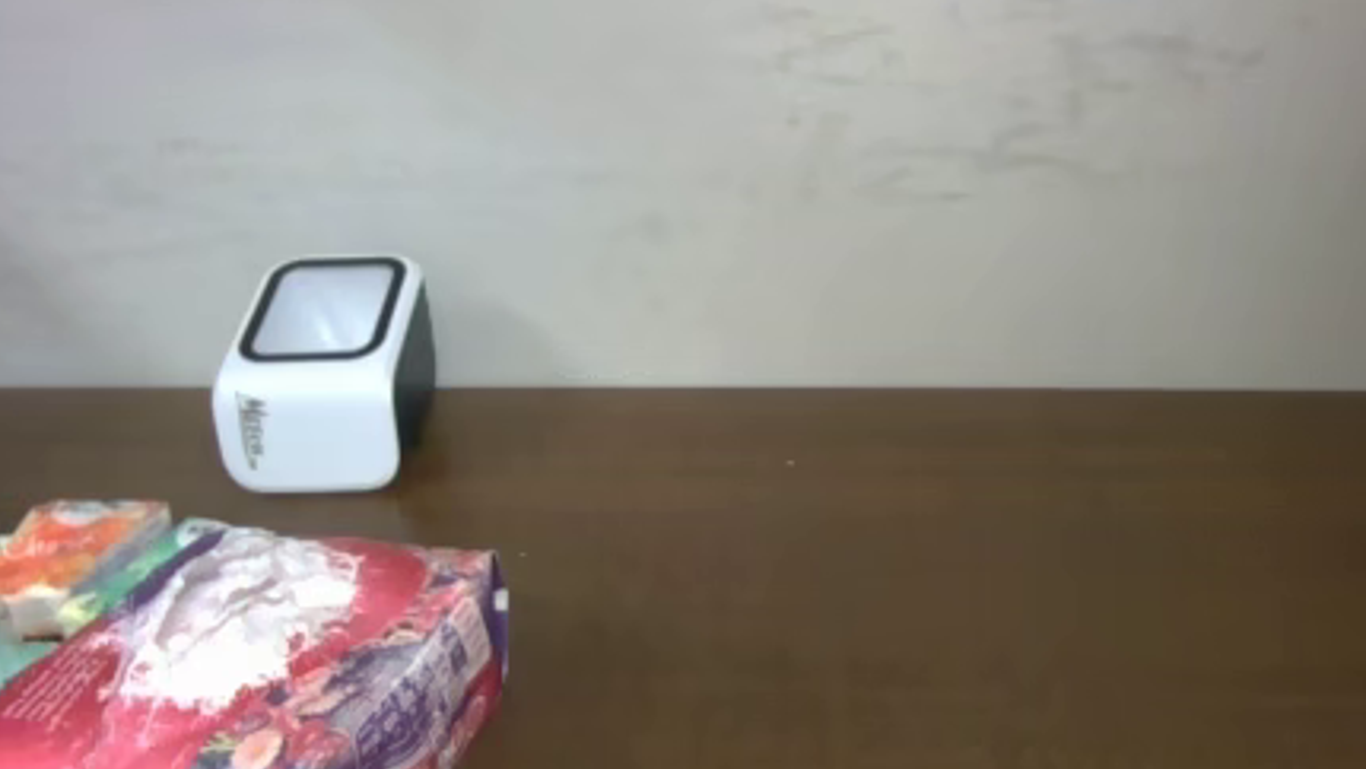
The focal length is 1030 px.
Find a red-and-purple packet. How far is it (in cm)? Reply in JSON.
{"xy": [265, 700], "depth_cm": 29.3}
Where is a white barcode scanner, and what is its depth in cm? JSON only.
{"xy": [328, 373], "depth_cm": 50.2}
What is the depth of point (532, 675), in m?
0.393
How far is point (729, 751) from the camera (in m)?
0.355
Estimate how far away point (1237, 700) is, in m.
0.371
